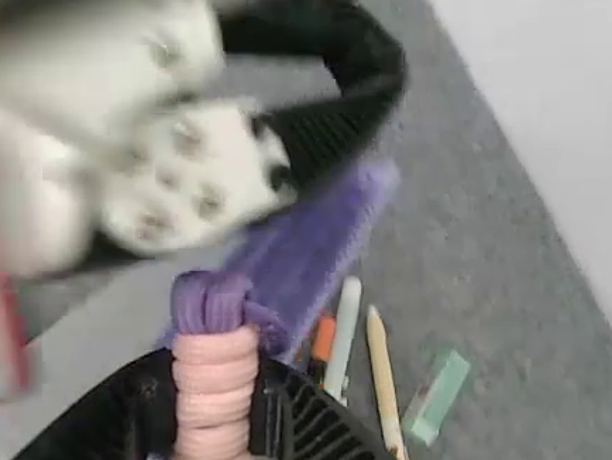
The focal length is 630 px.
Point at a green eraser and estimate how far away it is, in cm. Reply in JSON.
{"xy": [432, 404], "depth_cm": 38.0}
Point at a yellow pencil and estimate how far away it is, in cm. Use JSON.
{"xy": [384, 387], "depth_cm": 37.9}
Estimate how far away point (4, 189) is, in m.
0.100
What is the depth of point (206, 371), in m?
0.128
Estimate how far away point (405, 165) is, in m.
0.423
